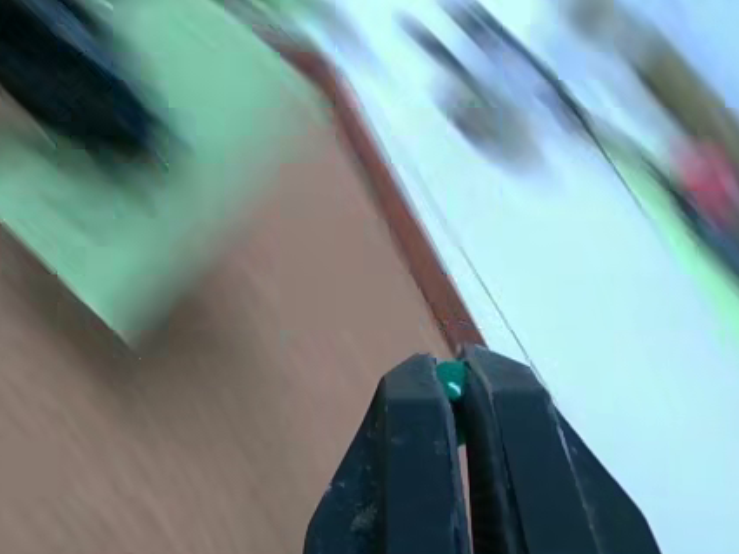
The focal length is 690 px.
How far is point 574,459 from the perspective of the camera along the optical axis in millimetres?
71

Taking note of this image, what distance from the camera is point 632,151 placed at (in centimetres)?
51.3

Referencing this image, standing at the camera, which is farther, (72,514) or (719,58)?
(719,58)

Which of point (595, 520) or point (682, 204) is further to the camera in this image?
point (682, 204)

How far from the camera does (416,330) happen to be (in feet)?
0.842

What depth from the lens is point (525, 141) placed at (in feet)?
1.430

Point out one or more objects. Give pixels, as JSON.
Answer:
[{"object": "tiny dark green pushpin", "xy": [447, 379]}]

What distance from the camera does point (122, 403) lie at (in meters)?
0.185

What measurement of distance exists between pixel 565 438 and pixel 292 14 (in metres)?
0.372

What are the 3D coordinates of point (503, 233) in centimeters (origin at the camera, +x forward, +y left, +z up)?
(35.1, -6.9, 2.2)

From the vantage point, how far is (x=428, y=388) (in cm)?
8.1

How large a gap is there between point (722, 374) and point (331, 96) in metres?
0.252

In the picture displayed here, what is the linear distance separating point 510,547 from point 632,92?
24.47 inches

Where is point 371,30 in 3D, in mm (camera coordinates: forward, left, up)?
(434, -2, 154)

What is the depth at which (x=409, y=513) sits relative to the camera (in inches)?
2.48

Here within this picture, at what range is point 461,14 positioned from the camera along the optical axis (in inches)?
20.65

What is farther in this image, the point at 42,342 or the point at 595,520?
the point at 42,342

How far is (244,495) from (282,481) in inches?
0.49
